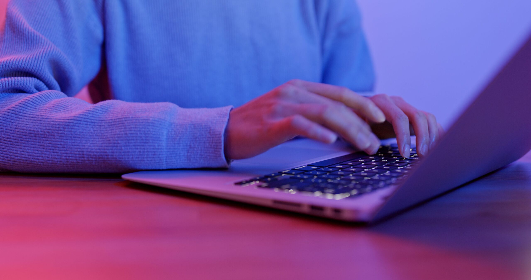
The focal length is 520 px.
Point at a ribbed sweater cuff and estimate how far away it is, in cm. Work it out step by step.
Location: (199, 137)
Edge pixels: (180, 161), (229, 106)
Apparent span = sqrt((229 - 180)^2 + (161 - 106)^2) = 74 px
Actual span: about 8.2 cm
Distance = focal length * actual span / apparent span = 520 * 8.2 / 74 = 57.6 cm
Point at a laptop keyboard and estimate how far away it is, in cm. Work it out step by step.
Location: (341, 174)
Edge pixels: (234, 184), (416, 164)
Apparent span = sqrt((416 - 234)^2 + (184 - 164)^2) = 183 px
Actual span: about 16.4 cm
Distance = focal length * actual span / apparent span = 520 * 16.4 / 183 = 46.6 cm
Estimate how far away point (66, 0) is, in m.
0.775
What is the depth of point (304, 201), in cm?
40.1
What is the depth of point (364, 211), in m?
0.380
